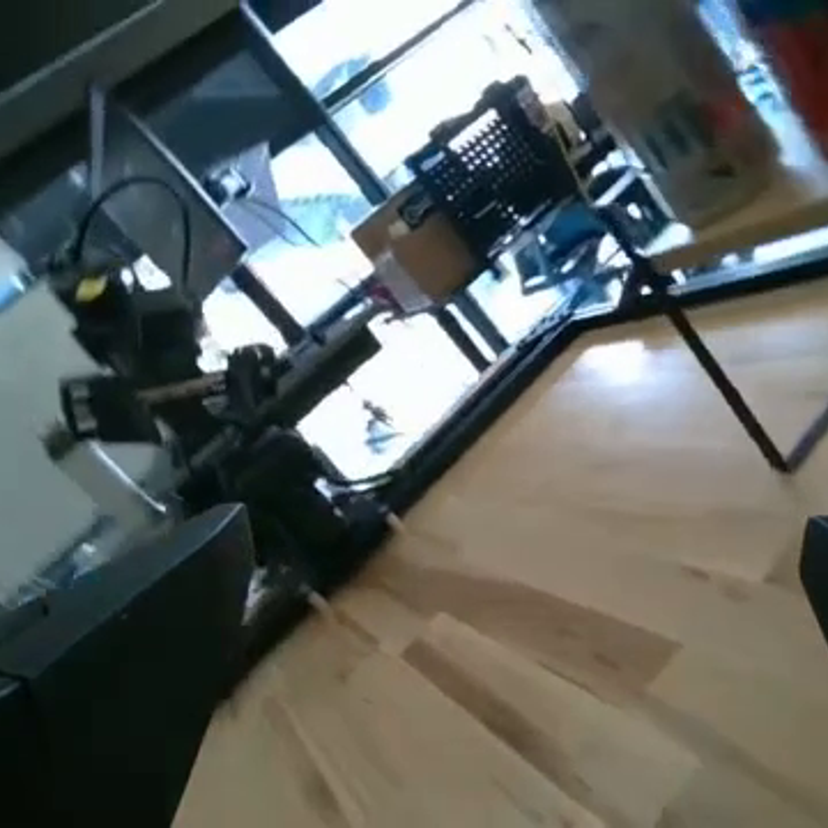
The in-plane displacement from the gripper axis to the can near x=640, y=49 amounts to 6.0 cm right and 9.1 cm up.
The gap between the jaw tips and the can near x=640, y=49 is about 27.9 cm.
